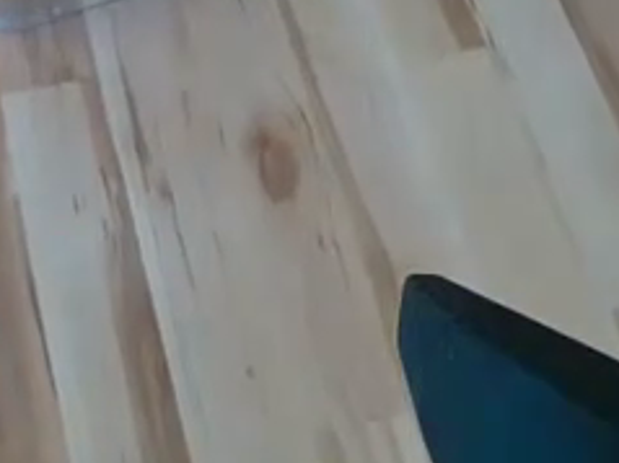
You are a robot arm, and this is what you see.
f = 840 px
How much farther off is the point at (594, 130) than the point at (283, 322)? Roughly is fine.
60 millimetres

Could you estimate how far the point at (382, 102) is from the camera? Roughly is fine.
386 millimetres

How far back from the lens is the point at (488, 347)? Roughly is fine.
92 millimetres

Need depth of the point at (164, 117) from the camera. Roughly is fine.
360 millimetres

